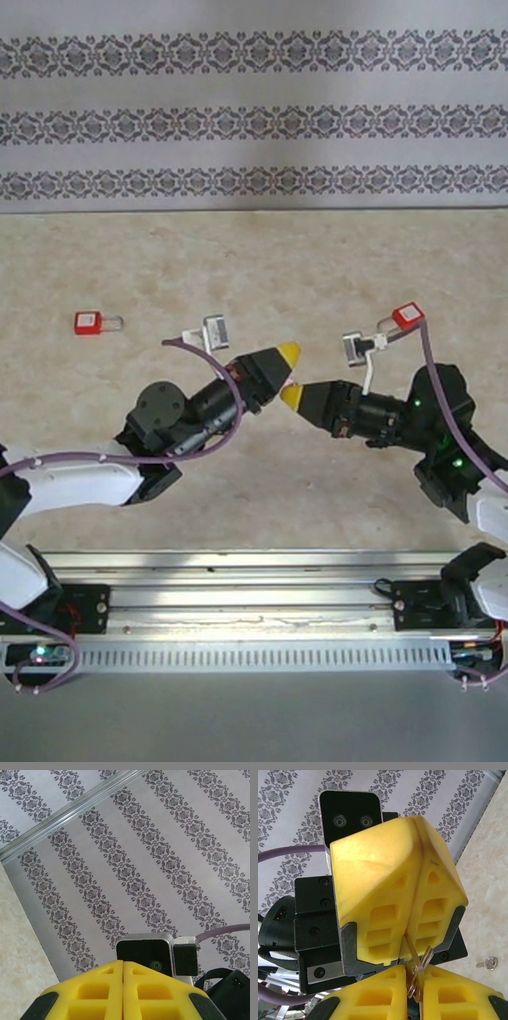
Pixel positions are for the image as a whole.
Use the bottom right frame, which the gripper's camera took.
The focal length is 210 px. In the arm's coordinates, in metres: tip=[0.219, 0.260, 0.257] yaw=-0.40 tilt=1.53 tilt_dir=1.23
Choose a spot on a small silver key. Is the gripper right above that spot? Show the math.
Small silver key: pixel (420, 968)
Going straight down, the gripper lands at: (413, 974)
Offset right in the picture ≈ 0.014 m
Offset up in the picture ≈ -0.010 m, ignoring height (the point only appears above the landing spot because of the viewpoint)
Picture right, in the arm's axes = (cos(yaw), sin(yaw)) = (cos(-0.40), sin(-0.40)) = (0.921, -0.389)
Picture up, in the arm's axes = (-sin(yaw), cos(yaw)) = (0.389, 0.921)
Move = offset right × picture right + offset up × picture up = 0.014 × (0.921, -0.389) + (-0.010) × (0.389, 0.921) = (0.009, -0.015) m
Goal = tip + move = (0.219, 0.260) + (0.009, -0.015) = (0.228, 0.245) m
Length of the move = √(0.009² + (-0.015)²) = 0.017 m
Lined up (within 0.02 m)? 0.017 < 0.02, so yes
